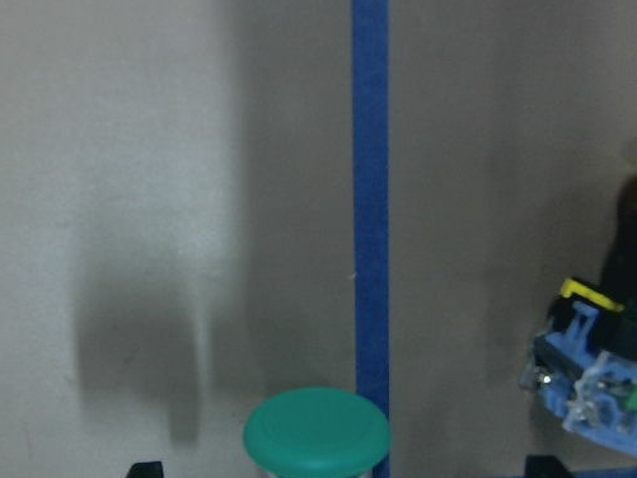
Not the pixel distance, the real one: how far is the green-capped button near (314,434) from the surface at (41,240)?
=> 8.8 centimeters
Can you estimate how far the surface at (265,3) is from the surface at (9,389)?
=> 12.6 centimeters
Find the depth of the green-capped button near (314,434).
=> 14.7 centimeters
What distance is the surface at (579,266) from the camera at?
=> 17.7 centimeters
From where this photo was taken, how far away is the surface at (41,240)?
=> 15.5 centimeters
